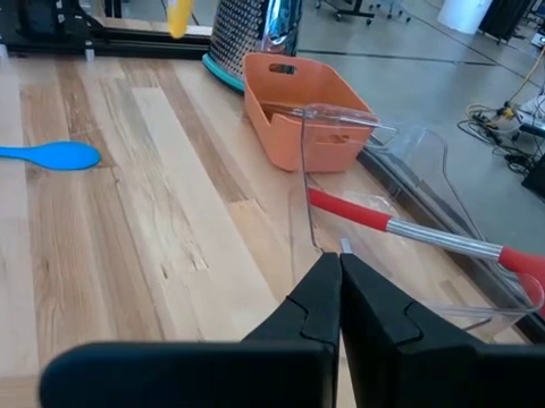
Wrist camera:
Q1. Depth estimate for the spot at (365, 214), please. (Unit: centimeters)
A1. It's roughly 38 cm from the lens.

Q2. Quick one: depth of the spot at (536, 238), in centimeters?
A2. 208 cm, roughly.

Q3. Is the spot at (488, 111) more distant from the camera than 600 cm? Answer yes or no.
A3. No.

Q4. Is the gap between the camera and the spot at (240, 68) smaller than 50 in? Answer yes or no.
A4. Yes.

